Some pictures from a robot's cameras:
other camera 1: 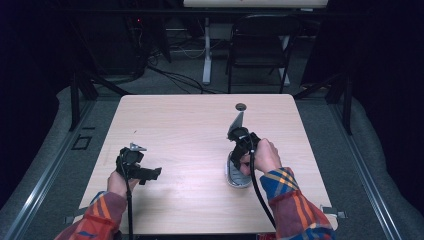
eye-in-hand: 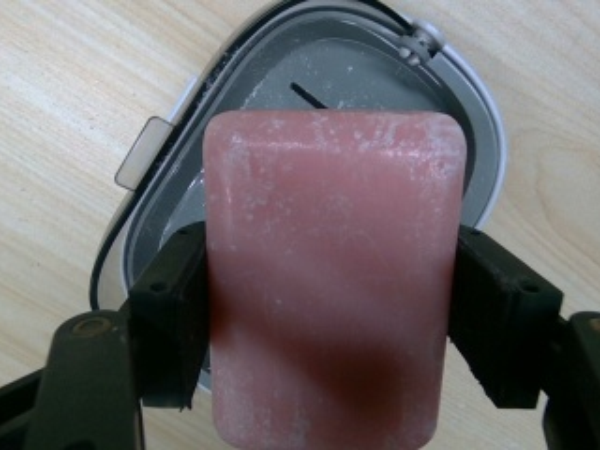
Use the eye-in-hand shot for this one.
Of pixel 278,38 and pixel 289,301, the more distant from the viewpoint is pixel 278,38.
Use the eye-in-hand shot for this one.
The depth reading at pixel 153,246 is 14.4 centimetres.
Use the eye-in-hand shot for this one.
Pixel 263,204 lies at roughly 7.7 centimetres from the camera.
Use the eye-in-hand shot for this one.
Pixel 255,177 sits 7.5 centimetres from the camera.
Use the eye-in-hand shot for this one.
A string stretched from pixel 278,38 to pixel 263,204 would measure 6.6 centimetres.
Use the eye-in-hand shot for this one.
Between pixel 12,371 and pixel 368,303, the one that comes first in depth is pixel 368,303.
